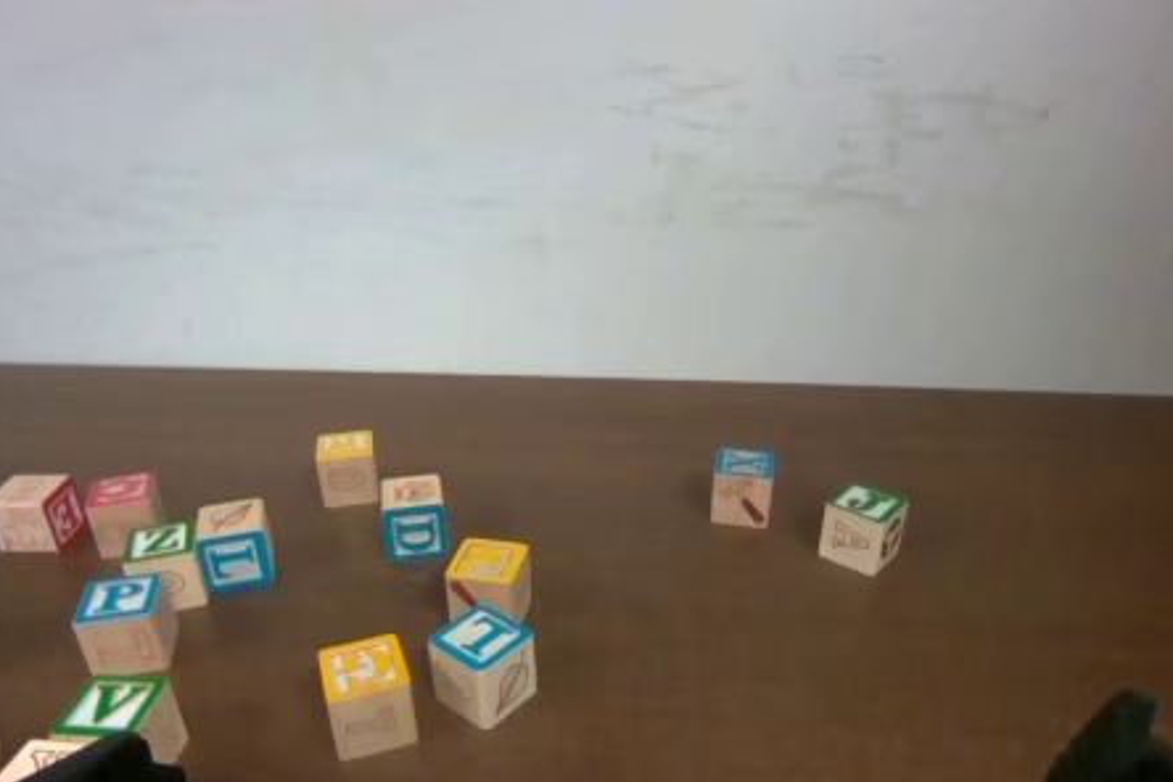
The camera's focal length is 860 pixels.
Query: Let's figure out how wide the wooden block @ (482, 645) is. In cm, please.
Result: 4.6cm.
